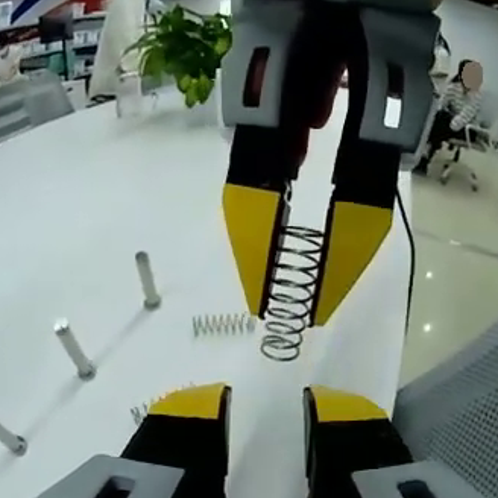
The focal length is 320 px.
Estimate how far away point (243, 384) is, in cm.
22.4
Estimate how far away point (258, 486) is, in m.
0.159
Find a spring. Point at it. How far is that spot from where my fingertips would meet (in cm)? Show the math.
Where the fingertips would meet: pixel (281, 392), depth ≈ 11.6 cm
Spring: pixel (236, 324), depth ≈ 27.3 cm
Forward = object depth − fingertip depth = 27.3 − 11.6 = 15.7 cm
Right of the fingertips ≈ -3.5 cm
Down from the fingertips ≈ 1.3 cm
Straight-line distance = √(forward² + right² + down²) = √(15.7² + (-3.5)² + 1.3²) = 16.1 cm
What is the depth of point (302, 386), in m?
0.226
